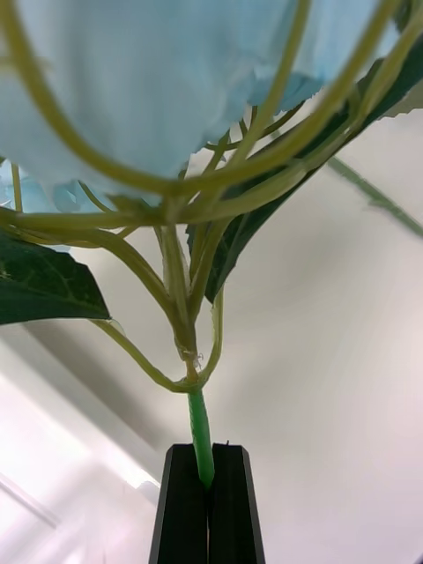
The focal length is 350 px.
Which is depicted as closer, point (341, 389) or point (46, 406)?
point (46, 406)

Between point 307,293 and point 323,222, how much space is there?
0.052 m

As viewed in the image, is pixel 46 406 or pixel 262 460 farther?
pixel 262 460

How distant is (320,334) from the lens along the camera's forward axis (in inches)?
9.84

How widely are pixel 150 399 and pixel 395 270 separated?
0.201 meters

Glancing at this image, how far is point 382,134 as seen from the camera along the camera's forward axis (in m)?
0.247

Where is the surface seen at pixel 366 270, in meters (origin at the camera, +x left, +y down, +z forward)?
(-0.115, -0.009, 0.254)

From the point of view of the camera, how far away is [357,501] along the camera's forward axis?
271 millimetres

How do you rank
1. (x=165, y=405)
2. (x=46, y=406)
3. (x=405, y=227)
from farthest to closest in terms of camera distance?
1. (x=405, y=227)
2. (x=165, y=405)
3. (x=46, y=406)

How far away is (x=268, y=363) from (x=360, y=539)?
17.4 centimetres

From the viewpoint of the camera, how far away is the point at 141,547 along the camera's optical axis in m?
0.217

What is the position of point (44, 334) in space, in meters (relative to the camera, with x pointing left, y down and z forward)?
(0.100, 0.031, 0.207)

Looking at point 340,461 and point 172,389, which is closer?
point 172,389

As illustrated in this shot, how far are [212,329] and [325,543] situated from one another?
0.651 ft

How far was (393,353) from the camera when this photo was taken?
266mm

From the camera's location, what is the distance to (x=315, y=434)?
0.256 m

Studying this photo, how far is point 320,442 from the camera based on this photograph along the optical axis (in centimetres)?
25.8

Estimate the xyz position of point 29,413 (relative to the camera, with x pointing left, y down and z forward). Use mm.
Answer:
(105, 76, 199)

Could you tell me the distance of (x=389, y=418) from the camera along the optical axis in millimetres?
271

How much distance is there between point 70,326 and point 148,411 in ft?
0.245

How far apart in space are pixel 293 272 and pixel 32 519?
8.82 inches

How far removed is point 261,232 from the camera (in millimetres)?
233

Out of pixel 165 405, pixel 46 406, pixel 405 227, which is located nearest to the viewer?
pixel 46 406
